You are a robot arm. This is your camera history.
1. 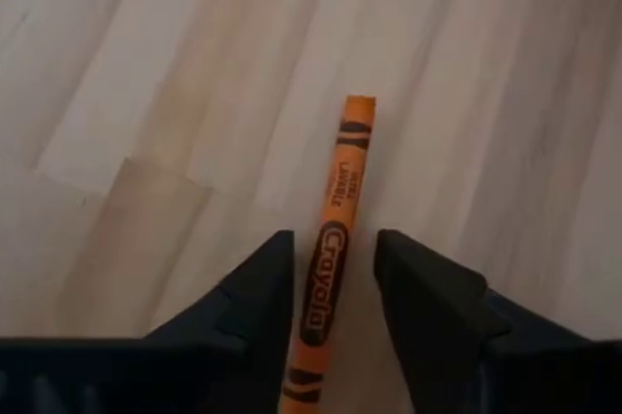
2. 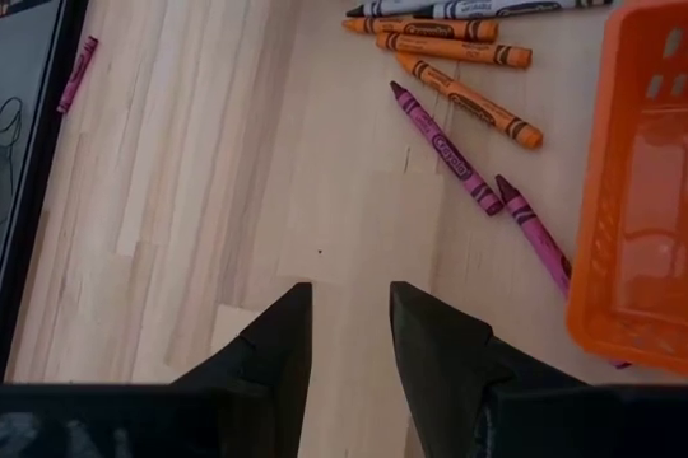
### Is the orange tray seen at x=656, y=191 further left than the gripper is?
No

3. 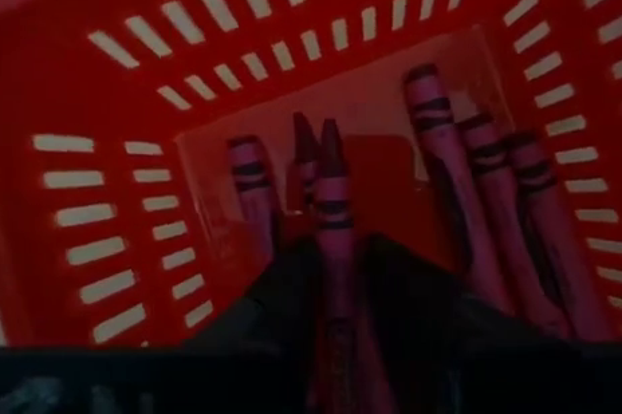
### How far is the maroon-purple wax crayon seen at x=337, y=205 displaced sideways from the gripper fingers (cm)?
left by 0.3

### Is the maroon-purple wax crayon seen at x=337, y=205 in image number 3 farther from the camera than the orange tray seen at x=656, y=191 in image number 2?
No

